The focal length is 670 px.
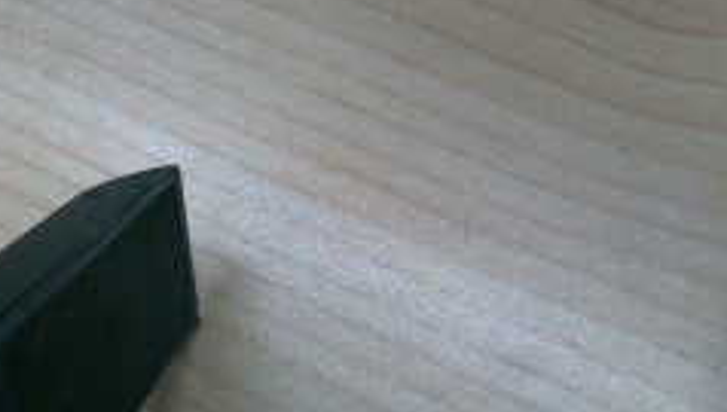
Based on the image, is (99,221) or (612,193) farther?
(612,193)

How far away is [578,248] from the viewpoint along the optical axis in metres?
0.121

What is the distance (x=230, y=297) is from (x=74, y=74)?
0.062 meters

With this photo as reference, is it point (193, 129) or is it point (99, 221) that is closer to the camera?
point (99, 221)

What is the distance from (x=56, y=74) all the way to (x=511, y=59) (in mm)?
97

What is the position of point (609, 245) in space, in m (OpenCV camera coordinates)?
(0.046, 0.008, 0.120)

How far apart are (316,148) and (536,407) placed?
6.4cm

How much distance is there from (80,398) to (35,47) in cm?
10.3

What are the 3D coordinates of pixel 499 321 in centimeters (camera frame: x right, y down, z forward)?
(2.4, 2.1, 11.8)

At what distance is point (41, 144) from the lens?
5.56 inches

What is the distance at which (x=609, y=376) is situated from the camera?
0.112 metres

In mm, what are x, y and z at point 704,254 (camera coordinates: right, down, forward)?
(63, 9, 118)

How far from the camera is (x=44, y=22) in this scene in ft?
0.502

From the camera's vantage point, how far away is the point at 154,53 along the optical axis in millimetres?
147

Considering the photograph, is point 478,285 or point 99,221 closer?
point 99,221

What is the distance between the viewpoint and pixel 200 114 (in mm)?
140

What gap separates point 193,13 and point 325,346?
0.080 meters

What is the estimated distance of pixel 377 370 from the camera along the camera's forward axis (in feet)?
0.386

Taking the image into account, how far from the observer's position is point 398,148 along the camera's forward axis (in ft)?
0.434

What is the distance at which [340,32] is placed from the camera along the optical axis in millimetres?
144

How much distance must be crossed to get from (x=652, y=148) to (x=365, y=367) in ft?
0.229
